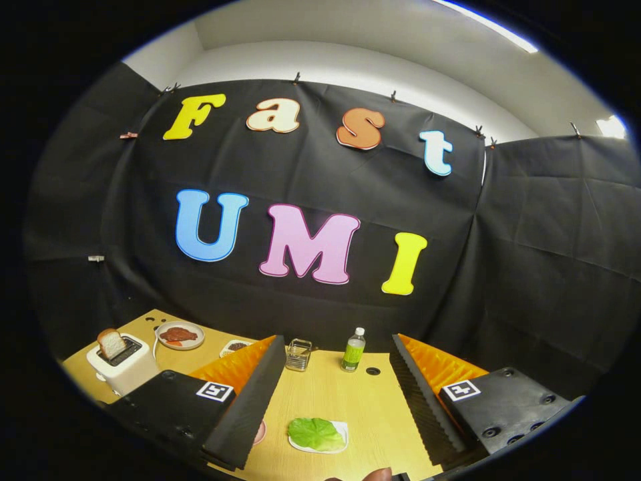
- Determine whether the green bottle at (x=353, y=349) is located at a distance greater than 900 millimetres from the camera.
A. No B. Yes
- A.
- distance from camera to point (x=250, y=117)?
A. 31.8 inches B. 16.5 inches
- A.
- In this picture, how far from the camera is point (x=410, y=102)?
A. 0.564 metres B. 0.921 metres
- B.
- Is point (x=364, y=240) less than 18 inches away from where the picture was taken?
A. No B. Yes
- A.
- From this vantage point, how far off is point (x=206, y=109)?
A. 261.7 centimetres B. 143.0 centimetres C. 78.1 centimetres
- C.
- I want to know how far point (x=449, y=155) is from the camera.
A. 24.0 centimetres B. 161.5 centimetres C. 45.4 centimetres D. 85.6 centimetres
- D.
